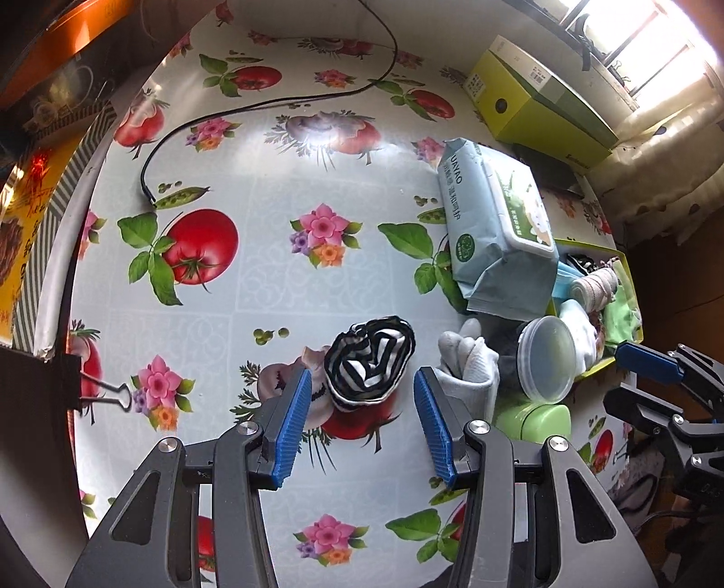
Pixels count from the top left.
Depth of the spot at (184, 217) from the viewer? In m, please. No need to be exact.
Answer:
The camera sees the spot at (184, 217) at a depth of 0.20m.
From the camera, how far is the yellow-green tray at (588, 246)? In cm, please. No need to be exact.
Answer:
In this image, the depth of the yellow-green tray at (588, 246) is roughly 27cm.
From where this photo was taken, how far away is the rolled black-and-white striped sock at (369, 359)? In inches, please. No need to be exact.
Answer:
The rolled black-and-white striped sock at (369, 359) is at a depth of 7in.
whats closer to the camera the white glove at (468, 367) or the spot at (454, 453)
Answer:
For the white glove at (468, 367) versus the spot at (454, 453), closer to the camera is the spot at (454, 453).
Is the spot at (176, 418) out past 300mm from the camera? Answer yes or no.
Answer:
no
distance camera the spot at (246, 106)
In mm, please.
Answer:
In camera coordinates, the spot at (246, 106) has a depth of 236mm.
